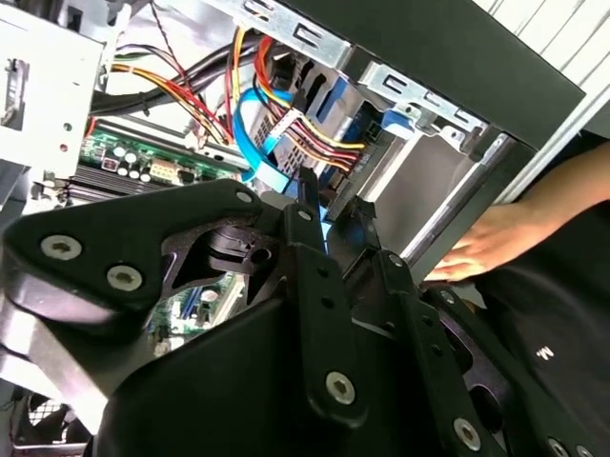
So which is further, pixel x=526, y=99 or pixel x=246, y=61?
pixel x=246, y=61

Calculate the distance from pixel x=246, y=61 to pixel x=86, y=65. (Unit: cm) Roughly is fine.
about 12 centimeters

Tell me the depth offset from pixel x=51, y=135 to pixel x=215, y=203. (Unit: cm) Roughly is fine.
about -6 centimeters

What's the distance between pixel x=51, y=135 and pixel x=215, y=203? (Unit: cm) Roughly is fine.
about 11 centimeters

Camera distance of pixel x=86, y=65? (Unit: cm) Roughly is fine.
about 14 centimeters

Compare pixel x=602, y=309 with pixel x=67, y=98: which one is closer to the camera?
pixel x=67, y=98

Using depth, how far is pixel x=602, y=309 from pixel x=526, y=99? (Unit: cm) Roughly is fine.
about 45 centimeters

